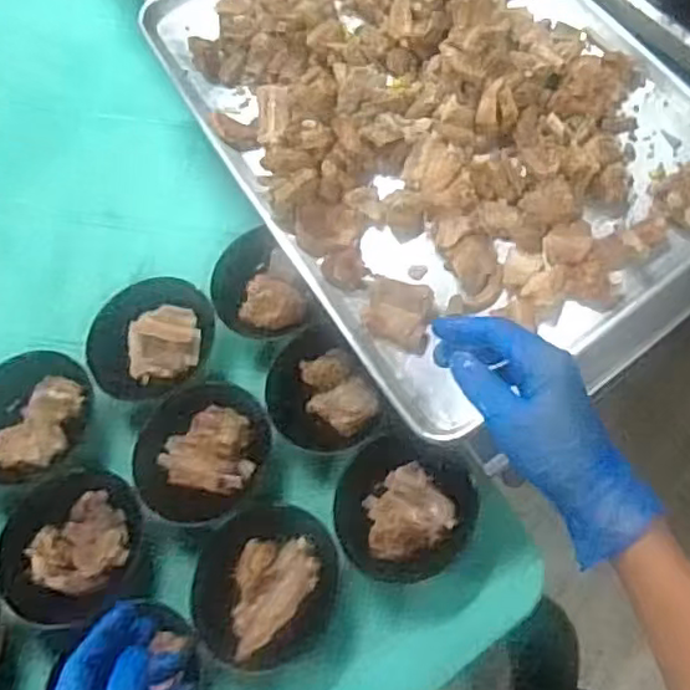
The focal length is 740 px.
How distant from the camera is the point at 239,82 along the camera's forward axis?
0.856m

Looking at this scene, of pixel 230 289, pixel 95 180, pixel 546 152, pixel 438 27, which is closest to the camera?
pixel 546 152

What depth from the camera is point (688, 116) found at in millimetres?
737

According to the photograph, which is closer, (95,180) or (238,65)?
(238,65)

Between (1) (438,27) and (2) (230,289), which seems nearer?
(1) (438,27)

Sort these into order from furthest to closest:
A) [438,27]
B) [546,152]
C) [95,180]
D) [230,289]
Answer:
[95,180], [230,289], [438,27], [546,152]

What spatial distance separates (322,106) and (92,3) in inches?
19.46

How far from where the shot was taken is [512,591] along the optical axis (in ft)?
2.565

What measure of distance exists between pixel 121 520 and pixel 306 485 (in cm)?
19.1

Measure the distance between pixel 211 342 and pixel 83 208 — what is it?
26.5 cm

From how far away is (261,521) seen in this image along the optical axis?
0.814 meters

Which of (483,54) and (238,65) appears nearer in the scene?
(483,54)

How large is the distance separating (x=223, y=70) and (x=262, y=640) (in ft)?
1.968

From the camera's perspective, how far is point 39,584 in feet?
2.702

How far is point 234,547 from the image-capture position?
81.0cm

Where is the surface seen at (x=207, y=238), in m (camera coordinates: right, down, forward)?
(-0.166, -0.141, 0.955)

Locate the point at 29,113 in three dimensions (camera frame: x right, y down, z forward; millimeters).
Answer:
(-422, -323, 1051)

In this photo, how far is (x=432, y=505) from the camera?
78.2cm

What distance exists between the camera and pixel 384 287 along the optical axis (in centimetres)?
72.8

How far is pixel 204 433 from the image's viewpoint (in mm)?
843

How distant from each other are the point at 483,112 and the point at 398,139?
0.096m

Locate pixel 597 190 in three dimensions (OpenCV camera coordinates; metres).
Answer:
(0.259, -0.158, 0.712)

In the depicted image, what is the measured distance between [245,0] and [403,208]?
35.5 cm
